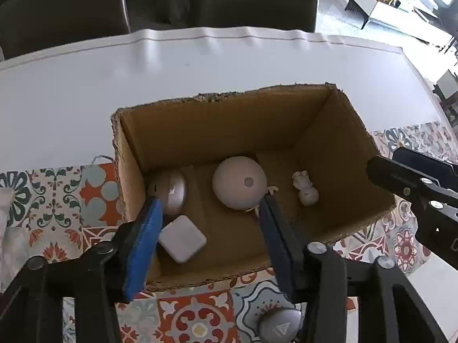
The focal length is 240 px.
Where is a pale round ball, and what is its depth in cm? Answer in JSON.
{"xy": [239, 183], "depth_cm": 29.9}
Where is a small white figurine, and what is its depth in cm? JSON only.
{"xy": [305, 187], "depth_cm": 31.6}
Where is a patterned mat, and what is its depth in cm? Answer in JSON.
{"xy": [46, 208], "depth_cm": 29.1}
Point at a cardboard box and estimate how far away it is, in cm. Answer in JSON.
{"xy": [213, 125], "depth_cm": 25.3}
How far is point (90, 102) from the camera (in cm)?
38.5
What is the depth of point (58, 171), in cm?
32.1
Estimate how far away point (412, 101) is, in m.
0.482
